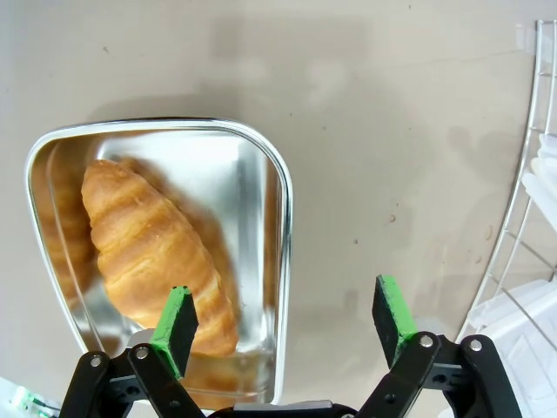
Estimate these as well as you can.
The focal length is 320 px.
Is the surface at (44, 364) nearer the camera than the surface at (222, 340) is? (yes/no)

No.

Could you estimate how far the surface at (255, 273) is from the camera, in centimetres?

19.9 cm.

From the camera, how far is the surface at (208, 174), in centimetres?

17.1 cm.

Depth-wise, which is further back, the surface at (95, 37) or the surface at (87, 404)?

The surface at (95, 37).

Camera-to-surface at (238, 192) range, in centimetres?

17.6 cm.

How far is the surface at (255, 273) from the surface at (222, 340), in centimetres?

4.9 cm.

